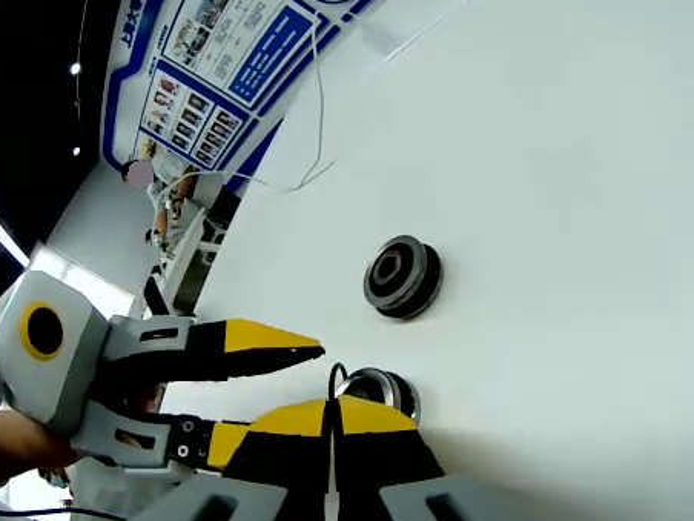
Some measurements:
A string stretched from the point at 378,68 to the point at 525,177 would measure 39cm.
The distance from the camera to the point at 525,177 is 15cm.
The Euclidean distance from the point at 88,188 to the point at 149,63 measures 253cm.
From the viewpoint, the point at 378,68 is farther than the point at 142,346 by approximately 30cm.
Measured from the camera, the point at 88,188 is 361cm away.
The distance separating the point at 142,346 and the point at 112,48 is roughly 364cm.
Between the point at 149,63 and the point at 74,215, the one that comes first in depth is the point at 149,63.
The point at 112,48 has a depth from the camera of 207cm.
